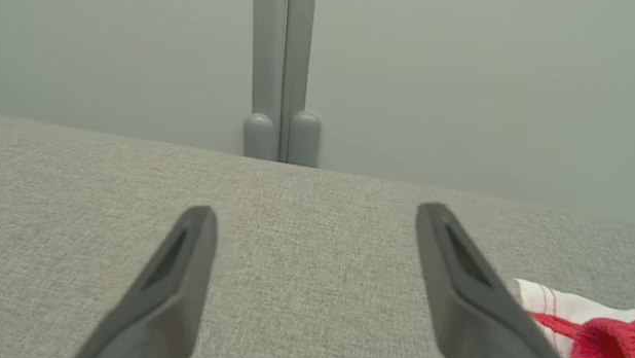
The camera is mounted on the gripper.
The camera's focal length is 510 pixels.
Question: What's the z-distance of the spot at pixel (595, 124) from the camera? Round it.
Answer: 24 in

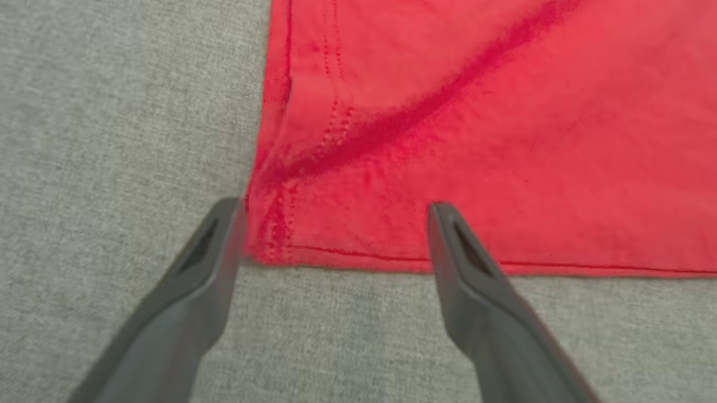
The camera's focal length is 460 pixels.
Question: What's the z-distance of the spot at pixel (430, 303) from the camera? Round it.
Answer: 5 in

